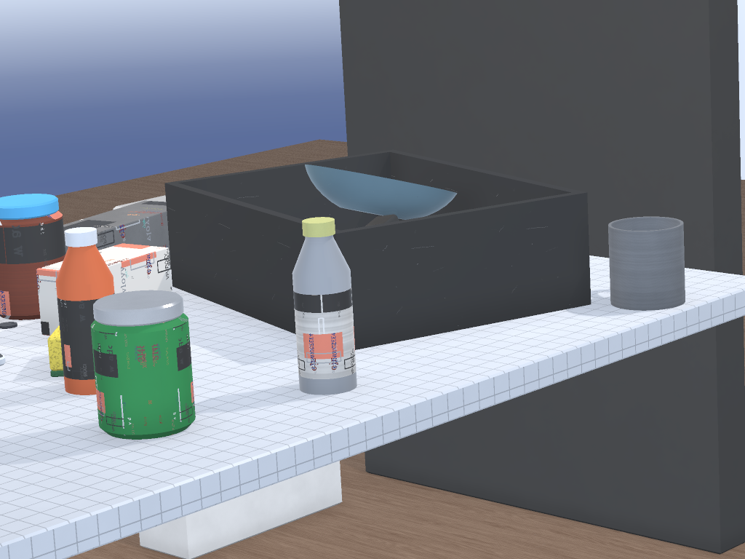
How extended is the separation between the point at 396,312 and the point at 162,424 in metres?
0.370

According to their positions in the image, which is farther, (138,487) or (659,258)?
(659,258)

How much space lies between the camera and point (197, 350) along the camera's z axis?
2.283 metres

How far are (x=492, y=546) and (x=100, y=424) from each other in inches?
83.12

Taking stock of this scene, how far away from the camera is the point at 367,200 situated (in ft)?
8.055

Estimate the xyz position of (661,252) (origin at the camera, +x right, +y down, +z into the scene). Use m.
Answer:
(0.298, -0.028, 2.333)

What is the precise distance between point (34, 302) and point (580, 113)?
1.694 meters

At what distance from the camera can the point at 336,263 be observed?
2074mm

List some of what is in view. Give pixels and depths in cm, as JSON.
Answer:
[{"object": "bottle", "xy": [324, 312], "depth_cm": 207.3}, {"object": "bowl", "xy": [377, 193], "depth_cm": 244.3}]

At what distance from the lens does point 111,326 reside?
1962 millimetres

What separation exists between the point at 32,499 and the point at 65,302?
1.098 feet

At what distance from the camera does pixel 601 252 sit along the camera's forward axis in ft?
13.037

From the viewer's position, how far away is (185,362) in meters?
1.984

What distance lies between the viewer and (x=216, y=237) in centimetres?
245.9

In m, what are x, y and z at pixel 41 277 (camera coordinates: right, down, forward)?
(-0.346, -0.002, 2.367)

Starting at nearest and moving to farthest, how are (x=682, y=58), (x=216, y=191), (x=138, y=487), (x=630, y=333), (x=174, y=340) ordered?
(x=138, y=487) < (x=174, y=340) < (x=630, y=333) < (x=216, y=191) < (x=682, y=58)

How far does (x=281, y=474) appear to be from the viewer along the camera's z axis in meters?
1.935

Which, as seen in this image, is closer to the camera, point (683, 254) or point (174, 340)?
point (174, 340)
